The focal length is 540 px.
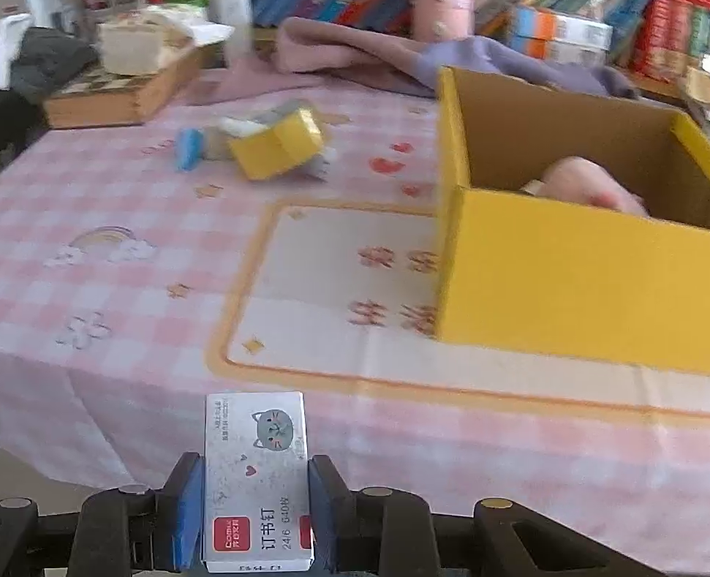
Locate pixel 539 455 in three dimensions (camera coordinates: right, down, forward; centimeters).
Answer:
(11.4, 9.7, 30.7)

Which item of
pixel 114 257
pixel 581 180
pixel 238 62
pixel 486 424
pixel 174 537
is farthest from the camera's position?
pixel 238 62

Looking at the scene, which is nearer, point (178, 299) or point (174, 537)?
point (174, 537)

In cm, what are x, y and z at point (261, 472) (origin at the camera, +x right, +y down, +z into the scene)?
(-2.4, 4.8, 13.5)

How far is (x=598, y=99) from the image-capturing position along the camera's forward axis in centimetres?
43.9

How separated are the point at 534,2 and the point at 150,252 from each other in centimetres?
66.5

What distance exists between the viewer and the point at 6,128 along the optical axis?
27.10 inches

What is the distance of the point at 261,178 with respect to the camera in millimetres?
490

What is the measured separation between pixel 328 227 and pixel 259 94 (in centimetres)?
31.8

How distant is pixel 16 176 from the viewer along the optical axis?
54.5 cm

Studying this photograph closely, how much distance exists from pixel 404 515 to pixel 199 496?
57mm

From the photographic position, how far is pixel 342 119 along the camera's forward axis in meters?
0.625

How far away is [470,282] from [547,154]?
225 mm

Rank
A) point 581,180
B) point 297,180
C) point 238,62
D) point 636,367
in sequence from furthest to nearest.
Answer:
point 238,62 → point 297,180 → point 581,180 → point 636,367

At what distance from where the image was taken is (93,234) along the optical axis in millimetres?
452

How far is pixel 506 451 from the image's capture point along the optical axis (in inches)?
12.14

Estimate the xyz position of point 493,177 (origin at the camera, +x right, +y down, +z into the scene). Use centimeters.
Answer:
(13.4, -10.6, 50.5)

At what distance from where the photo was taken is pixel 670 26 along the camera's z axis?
71.3cm

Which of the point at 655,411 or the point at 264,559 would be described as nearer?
the point at 264,559

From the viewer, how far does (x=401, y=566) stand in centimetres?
7.1

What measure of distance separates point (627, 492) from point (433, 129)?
44.0 cm

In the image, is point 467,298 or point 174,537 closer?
point 174,537

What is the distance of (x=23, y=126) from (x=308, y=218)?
573mm
